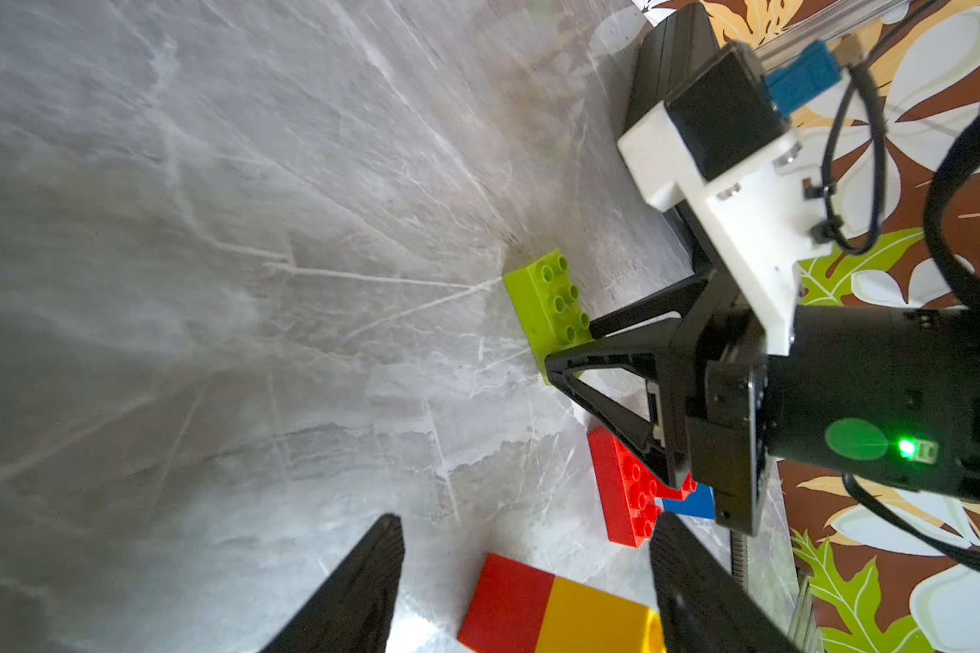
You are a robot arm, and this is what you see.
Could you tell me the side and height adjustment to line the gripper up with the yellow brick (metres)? Right 0.023 m / down 0.054 m
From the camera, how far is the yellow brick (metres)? Around 0.126 m
